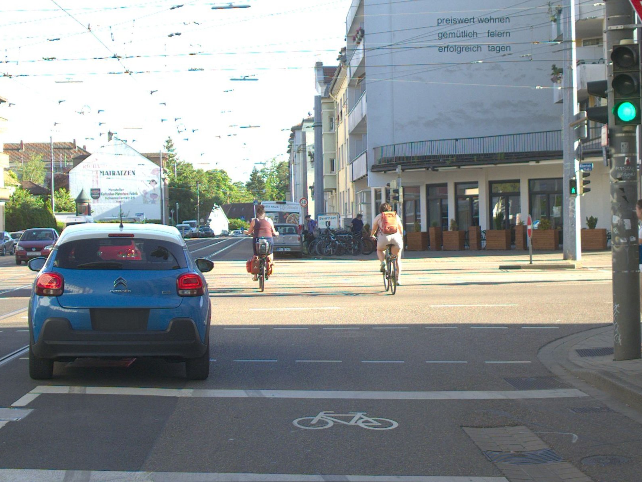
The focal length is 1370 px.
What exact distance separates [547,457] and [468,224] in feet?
162

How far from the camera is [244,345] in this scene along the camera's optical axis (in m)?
16.9

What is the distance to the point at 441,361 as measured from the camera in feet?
49.7

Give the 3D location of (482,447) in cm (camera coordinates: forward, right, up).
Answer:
(976, 114, -145)

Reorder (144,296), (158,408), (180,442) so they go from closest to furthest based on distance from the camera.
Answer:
(180,442) → (158,408) → (144,296)

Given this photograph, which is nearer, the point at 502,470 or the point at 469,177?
the point at 502,470

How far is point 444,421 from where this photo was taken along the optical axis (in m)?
10.9

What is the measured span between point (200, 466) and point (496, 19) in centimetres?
5771

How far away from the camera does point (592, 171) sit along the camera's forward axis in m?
48.9

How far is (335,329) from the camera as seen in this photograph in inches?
744

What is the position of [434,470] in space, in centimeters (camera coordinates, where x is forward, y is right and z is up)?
(881, 73, -145)

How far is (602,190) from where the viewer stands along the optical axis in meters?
57.7

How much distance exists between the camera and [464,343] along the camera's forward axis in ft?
56.0

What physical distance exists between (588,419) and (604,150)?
49270mm

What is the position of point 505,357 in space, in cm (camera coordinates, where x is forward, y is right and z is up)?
(1553, 207, -130)

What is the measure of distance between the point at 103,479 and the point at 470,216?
55.1m

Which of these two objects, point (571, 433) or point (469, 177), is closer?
point (571, 433)

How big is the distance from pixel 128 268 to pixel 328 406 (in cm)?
226

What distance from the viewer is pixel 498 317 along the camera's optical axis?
818 inches

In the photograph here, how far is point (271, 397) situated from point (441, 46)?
2115 inches

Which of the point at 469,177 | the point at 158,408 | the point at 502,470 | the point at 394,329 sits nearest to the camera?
the point at 502,470

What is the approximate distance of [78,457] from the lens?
9.06 meters

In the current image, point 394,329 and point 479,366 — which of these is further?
point 394,329
